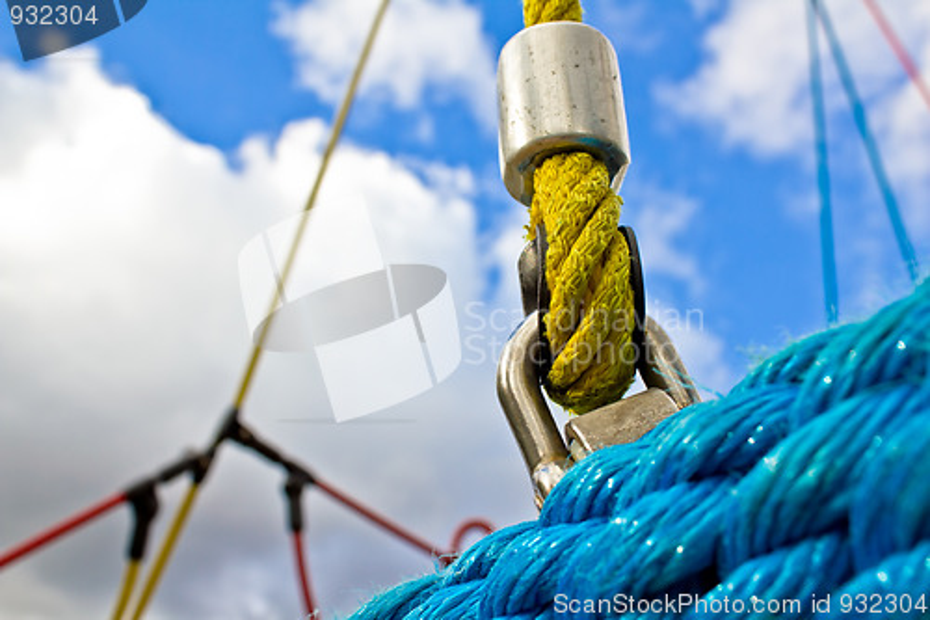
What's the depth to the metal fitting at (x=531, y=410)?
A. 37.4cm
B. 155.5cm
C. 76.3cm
A. 37.4cm
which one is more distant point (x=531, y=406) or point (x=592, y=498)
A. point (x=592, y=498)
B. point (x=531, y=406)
B. point (x=531, y=406)
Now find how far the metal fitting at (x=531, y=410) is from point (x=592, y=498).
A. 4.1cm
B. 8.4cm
B. 8.4cm
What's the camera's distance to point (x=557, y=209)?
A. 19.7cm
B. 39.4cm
B. 39.4cm
